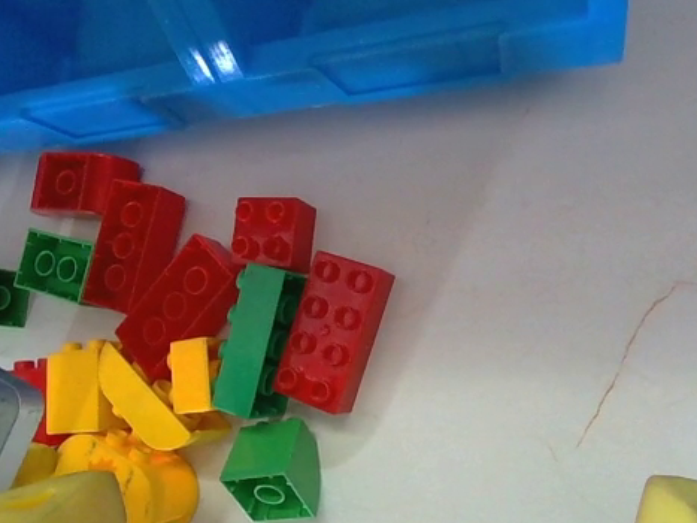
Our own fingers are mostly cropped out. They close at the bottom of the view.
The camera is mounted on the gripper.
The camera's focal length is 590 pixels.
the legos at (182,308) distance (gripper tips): 7.8in.
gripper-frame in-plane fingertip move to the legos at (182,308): Left: 3.6in, then down: 2.2in.
